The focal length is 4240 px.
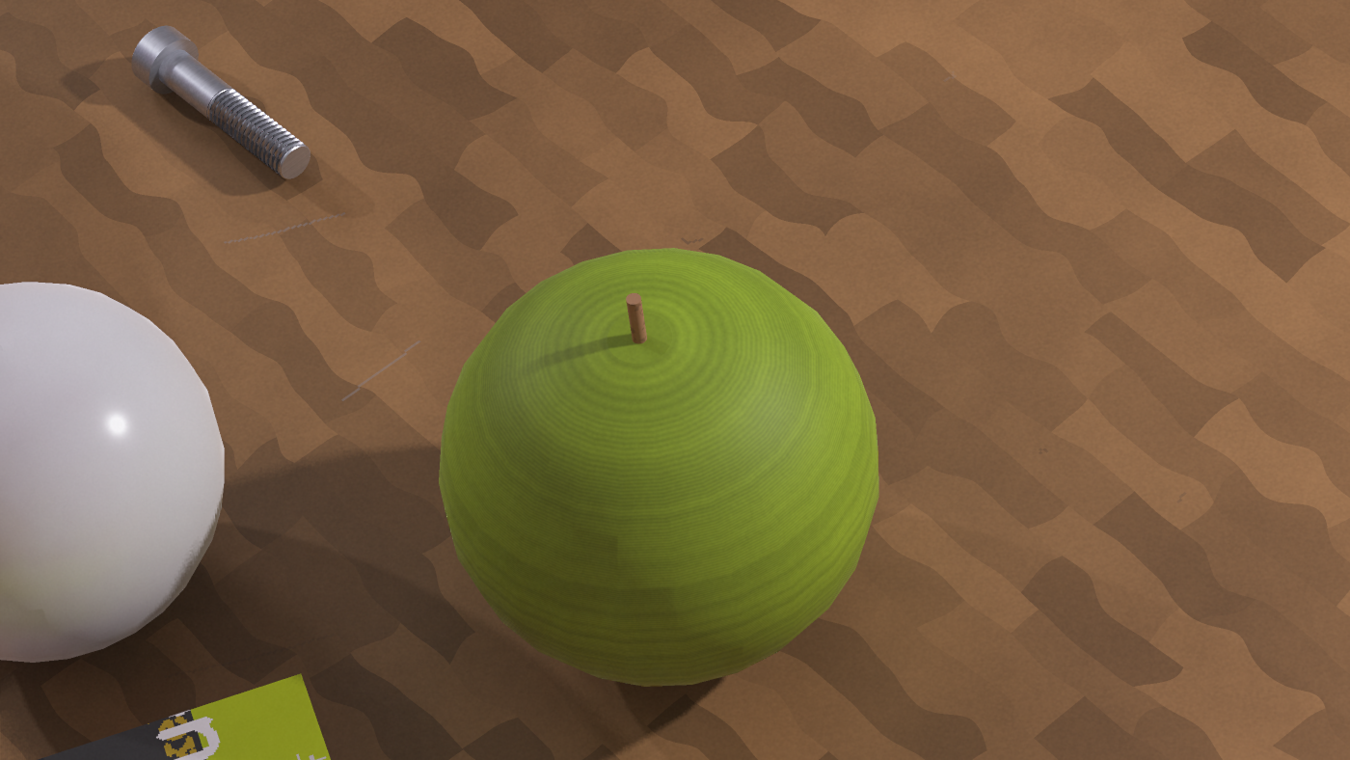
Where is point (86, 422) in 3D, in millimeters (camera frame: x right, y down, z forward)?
(-99, 7, 715)

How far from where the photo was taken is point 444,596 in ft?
2.496

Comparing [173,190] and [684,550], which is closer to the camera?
[684,550]

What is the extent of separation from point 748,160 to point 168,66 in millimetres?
117

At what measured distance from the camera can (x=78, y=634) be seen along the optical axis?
0.729 m

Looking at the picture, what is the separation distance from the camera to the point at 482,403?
71.0 cm

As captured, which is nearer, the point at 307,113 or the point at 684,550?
the point at 684,550

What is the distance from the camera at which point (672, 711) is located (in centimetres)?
74.0

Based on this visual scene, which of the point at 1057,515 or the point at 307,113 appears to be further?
the point at 307,113

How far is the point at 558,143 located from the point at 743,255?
48 millimetres

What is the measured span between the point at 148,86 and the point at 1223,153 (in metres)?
0.212

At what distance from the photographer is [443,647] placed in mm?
754

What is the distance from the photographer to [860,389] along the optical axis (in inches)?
28.39

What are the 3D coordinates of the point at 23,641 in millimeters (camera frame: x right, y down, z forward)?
(-112, 45, 728)

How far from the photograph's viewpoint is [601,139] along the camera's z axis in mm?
827

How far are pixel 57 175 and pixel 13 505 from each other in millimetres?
138

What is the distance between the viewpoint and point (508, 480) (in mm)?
702
